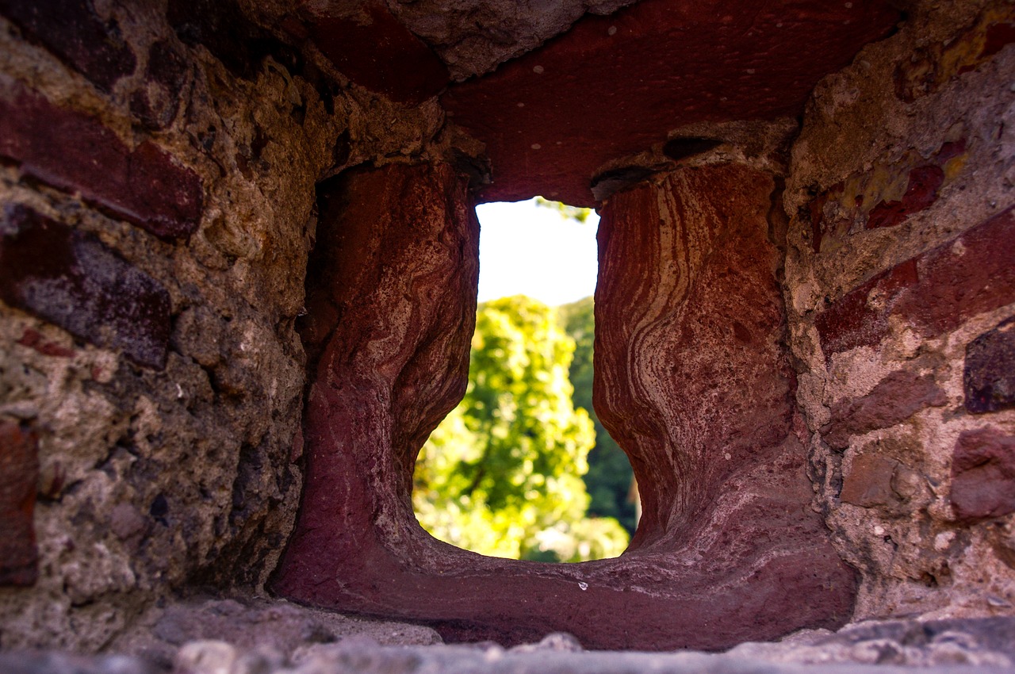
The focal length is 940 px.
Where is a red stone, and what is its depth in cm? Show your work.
Position in the image: (420, 373)
Endpoints: (307, 344), (851, 572)
Span in the image = √((851 − 307)² + (572 − 344)²) = 590 px
True span ≈ 58.1 cm
Distance = focal length × true span / span in the image = 940 × 58.1 / 590 = 92.6 cm
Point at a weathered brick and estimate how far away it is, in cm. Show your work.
Position in the image: (882, 406)
Endpoints: (821, 434), (934, 383)
Span in the image = √((934 − 821)² + (434 − 383)²) = 124 px
True span ≈ 10.6 cm
Distance = focal length × true span / span in the image = 940 × 10.6 / 124 = 80.4 cm
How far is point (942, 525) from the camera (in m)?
0.738
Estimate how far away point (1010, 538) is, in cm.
68.3
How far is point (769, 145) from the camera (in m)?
0.980
